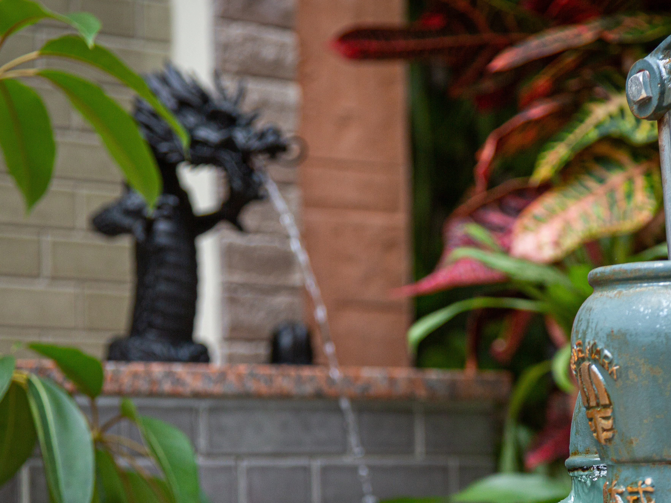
Work out how far the pump rod at (670, 187) is from the black dragon statue at (176, 211).
A. 3.2ft B. 23.3ft C. 6.2ft D. 12.0ft
Answer: A. 3.2ft
distance camera the pump rod at (670, 187)
A. 3.2ft B. 20.6ft C. 6.0ft D. 11.1ft
Answer: A. 3.2ft
camera to the black dragon statue at (176, 211) distance pls
A. 12.0ft B. 6.0ft C. 24.0ft D. 3.0ft
Answer: B. 6.0ft
Measure longest side of the black dragon statue at (176, 211).
A. 1.1ft B. 1.9ft
Answer: A. 1.1ft
